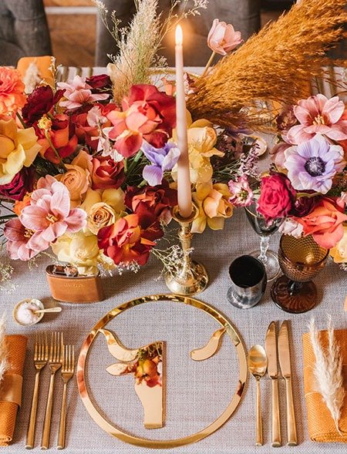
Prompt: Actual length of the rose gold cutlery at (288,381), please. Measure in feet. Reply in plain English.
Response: It comes to about 0.7 ft.

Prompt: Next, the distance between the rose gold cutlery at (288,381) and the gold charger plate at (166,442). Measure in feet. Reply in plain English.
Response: roughly 0.8 ft

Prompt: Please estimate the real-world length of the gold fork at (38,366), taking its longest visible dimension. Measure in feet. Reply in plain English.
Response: 0.7 ft, roughly.

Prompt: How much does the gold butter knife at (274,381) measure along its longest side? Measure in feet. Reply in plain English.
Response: Probably 0.7 ft.

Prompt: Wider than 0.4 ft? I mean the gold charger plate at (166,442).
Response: Yes

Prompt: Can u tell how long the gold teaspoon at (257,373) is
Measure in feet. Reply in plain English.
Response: Best guess, 0.6 ft.

